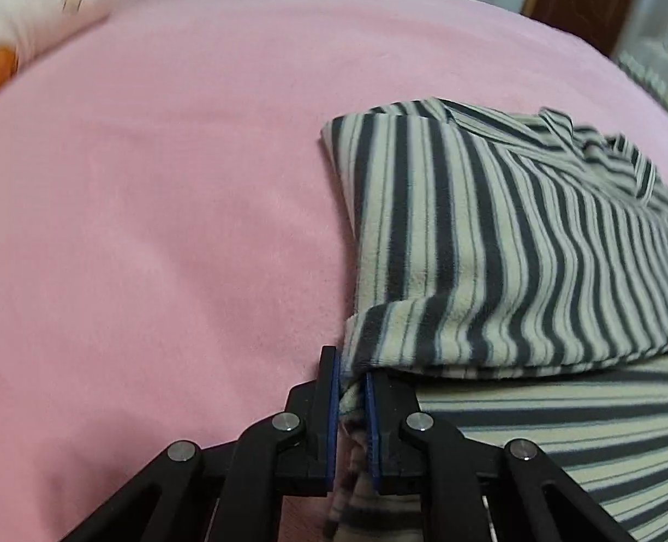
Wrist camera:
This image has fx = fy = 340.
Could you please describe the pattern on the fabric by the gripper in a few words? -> Dark and cream stripes
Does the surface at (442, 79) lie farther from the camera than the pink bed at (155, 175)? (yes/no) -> Yes.
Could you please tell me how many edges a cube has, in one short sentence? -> A cube has twelve edges.
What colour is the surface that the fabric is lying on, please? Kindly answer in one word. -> Pink
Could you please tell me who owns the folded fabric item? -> Sorry, the photo can't show that.
